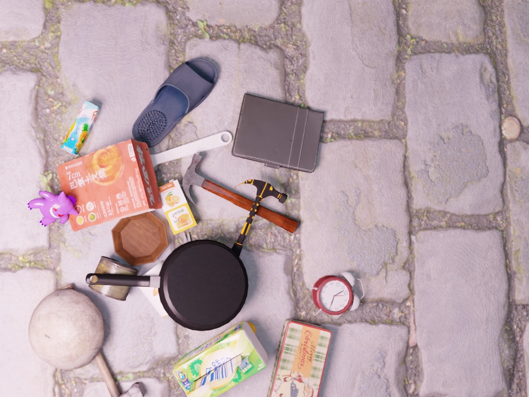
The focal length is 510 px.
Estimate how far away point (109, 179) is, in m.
1.11
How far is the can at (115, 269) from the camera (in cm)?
114.0
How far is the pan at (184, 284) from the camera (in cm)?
110.3
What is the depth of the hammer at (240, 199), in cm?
121.8
